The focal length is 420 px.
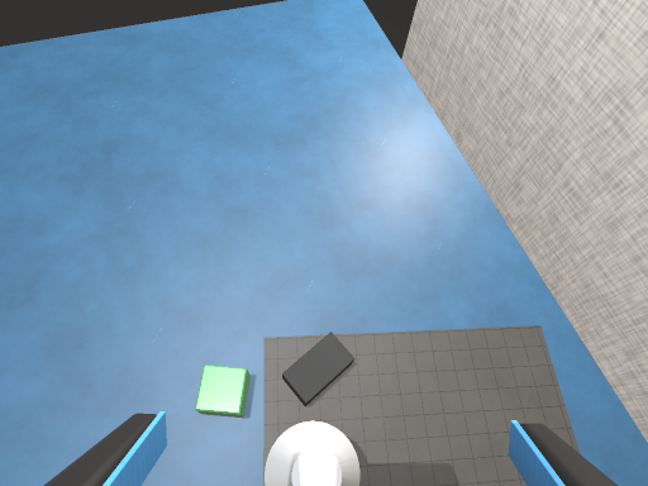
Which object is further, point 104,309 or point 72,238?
point 72,238

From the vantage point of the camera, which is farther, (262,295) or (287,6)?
(287,6)

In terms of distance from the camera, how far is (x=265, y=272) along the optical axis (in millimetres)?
514

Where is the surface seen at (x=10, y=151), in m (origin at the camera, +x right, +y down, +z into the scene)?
(-0.430, -0.126, 0.572)

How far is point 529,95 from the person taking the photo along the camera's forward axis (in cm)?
67.0

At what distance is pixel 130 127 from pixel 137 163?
2.72 inches

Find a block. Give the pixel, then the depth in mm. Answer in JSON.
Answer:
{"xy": [223, 391], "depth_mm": 407}

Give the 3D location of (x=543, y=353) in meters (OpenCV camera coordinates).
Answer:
(0.258, 0.130, 0.490)

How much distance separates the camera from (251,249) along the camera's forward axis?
52.7 centimetres

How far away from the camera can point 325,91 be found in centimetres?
66.5

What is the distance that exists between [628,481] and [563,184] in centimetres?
41.1

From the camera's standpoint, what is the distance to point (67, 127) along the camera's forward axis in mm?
597

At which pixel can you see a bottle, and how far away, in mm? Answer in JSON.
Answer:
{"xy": [311, 461], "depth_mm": 251}

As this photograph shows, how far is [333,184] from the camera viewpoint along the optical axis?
22.94 inches

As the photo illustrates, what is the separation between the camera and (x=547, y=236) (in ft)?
2.364

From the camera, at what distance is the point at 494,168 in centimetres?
80.3

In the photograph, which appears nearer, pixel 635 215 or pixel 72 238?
pixel 72 238

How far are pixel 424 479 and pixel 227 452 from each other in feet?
0.662

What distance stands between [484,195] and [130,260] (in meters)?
0.479
